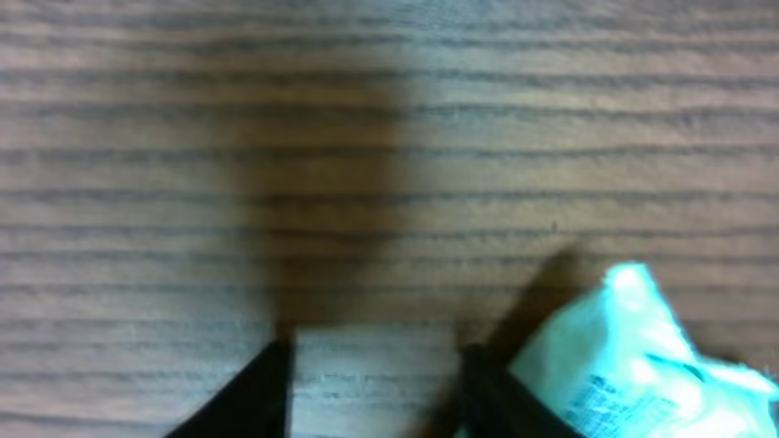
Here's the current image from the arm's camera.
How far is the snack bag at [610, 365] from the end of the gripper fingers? roughly 51 millimetres
